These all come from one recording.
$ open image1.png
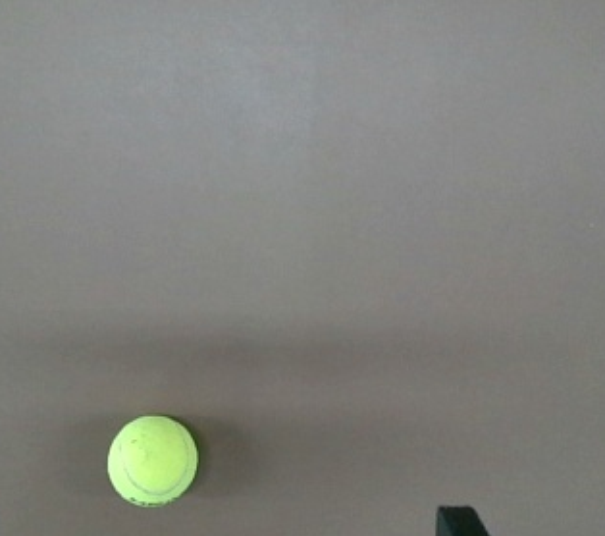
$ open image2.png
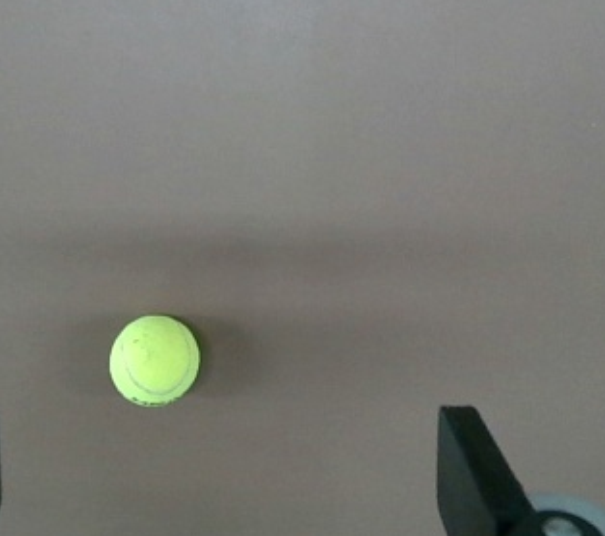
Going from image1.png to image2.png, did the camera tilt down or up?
down
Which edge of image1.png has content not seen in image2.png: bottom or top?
top
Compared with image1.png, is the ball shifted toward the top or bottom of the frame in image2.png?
top
